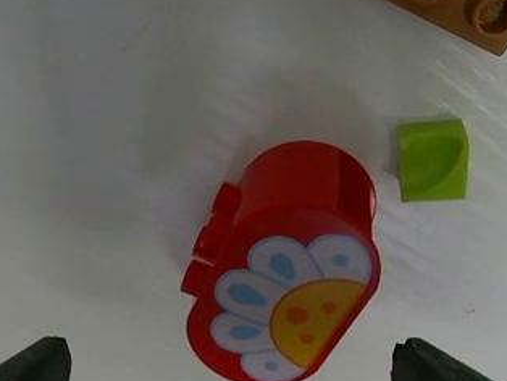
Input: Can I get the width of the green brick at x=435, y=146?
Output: 0.7 inches
